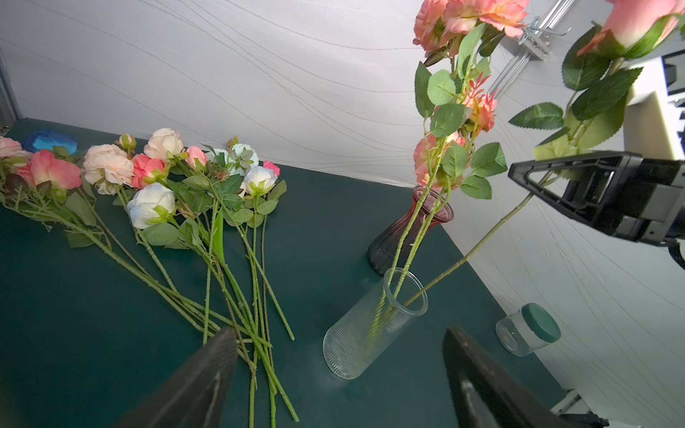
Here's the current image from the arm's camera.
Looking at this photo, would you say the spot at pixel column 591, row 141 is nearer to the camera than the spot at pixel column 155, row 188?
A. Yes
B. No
A
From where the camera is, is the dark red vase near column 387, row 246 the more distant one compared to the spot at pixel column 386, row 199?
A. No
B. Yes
A
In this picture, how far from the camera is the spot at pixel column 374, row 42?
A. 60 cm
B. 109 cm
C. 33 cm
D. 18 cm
A
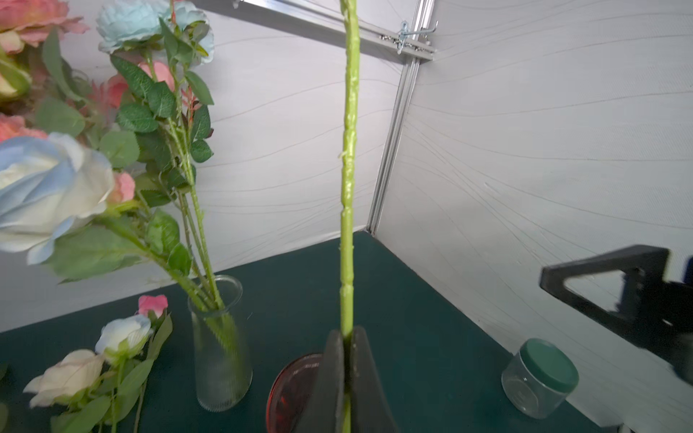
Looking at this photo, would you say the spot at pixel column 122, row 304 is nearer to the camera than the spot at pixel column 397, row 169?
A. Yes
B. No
A
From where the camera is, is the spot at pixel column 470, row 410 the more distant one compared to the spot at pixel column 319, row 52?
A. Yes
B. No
B
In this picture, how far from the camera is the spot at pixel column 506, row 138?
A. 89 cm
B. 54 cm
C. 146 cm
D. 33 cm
B
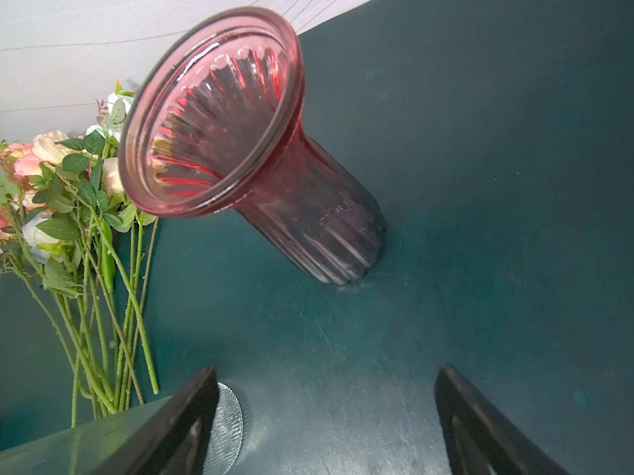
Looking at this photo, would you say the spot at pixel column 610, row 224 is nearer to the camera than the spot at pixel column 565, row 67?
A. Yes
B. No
A
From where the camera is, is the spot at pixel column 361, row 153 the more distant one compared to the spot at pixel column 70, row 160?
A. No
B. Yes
A
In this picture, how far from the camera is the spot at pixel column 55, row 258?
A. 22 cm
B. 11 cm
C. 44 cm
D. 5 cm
C
